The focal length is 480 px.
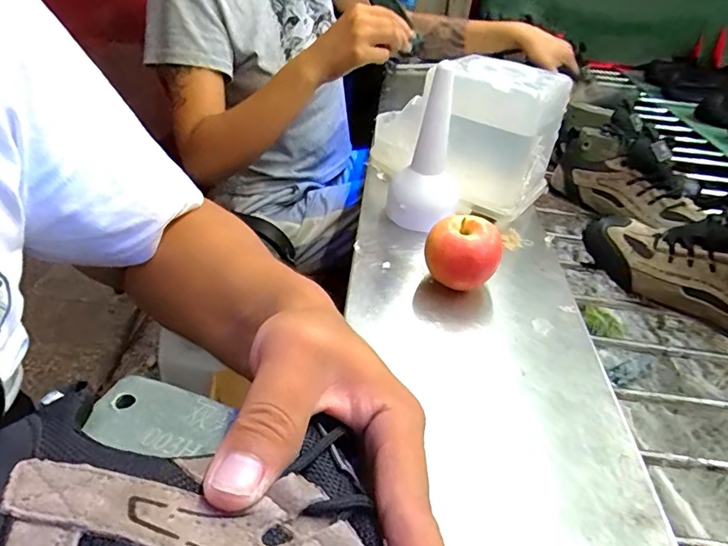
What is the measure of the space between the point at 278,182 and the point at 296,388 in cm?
78.2

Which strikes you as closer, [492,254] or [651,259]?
[492,254]

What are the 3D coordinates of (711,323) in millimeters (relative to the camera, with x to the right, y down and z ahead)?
(382, 55, 530)

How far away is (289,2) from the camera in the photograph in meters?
0.771

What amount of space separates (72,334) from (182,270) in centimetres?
17.7

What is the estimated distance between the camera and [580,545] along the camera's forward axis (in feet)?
1.015

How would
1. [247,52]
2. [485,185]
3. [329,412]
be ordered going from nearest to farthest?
[329,412] → [485,185] → [247,52]

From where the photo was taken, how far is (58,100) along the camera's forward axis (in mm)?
255

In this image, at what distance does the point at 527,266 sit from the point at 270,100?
16.14 inches

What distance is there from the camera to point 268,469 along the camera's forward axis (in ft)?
0.513

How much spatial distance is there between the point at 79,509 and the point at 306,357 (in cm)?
8.3

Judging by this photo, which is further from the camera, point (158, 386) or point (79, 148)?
point (79, 148)

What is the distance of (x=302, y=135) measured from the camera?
90.9cm

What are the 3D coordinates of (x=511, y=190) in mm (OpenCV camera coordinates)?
(187, -104, 610)

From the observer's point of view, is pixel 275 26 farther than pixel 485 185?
Yes

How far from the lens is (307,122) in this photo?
35.54 inches

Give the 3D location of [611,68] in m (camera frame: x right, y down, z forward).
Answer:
(0.796, -0.658, 1.554)

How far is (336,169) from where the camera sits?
1066 millimetres

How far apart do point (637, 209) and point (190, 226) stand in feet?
1.969

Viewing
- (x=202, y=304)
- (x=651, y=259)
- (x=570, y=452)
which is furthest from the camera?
(x=651, y=259)

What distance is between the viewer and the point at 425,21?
0.988 metres

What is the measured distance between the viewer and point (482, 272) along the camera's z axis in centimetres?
47.7

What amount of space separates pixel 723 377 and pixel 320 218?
2.208 feet
